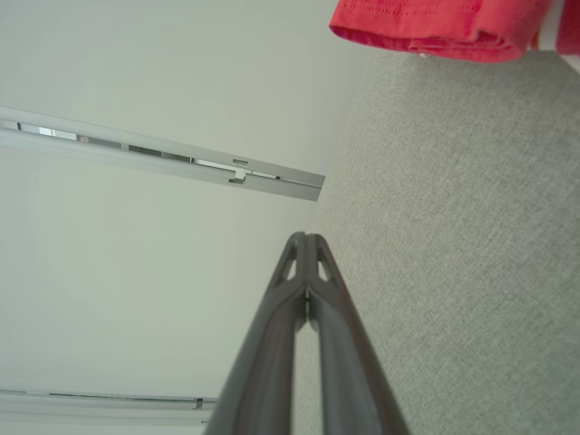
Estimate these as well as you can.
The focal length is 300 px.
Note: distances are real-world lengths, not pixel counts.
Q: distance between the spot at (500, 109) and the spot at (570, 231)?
From the spot at (500, 109) to the spot at (570, 231) it is 2.9 in.

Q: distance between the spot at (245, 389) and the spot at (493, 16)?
From the spot at (245, 389) to the spot at (493, 16) it is 4.9 in.

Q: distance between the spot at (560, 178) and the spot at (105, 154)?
From the spot at (560, 178) to the spot at (105, 154) it is 25.4 in.

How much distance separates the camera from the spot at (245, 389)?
The camera is separated from the spot at (245, 389) by 2.2 in.

